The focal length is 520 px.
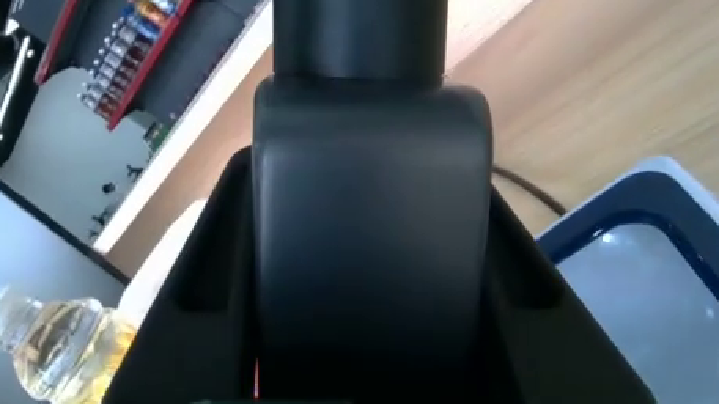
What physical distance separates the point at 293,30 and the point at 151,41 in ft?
6.715

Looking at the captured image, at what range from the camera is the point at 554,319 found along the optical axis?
8.2cm

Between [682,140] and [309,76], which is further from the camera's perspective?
[682,140]

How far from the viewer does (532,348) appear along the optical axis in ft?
0.253

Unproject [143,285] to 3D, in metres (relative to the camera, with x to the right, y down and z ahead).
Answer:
(-0.167, 0.065, 0.390)

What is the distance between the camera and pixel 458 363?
0.083 m

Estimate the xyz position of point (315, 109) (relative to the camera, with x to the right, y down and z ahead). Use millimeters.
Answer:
(-6, -13, 72)

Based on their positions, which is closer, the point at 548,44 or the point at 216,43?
the point at 548,44

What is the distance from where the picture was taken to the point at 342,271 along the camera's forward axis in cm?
7.6

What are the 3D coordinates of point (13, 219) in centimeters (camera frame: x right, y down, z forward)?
(-38.8, 2.0, 54.5)

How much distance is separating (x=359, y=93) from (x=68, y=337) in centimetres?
31.4

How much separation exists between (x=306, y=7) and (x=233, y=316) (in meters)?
0.050

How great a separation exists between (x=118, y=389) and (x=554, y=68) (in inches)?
13.84

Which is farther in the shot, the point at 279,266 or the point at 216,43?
the point at 216,43

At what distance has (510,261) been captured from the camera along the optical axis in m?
0.097

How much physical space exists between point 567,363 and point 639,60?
27.3 centimetres

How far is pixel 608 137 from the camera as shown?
0.287 meters

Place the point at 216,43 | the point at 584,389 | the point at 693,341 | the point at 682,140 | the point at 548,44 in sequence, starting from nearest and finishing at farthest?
the point at 584,389 → the point at 693,341 → the point at 682,140 → the point at 548,44 → the point at 216,43

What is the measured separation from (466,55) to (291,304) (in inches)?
16.96

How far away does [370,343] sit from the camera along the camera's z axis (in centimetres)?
8.0

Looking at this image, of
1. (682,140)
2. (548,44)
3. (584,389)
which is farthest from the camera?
(548,44)

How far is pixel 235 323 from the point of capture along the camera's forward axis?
0.077 metres

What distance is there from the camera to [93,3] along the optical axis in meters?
1.906
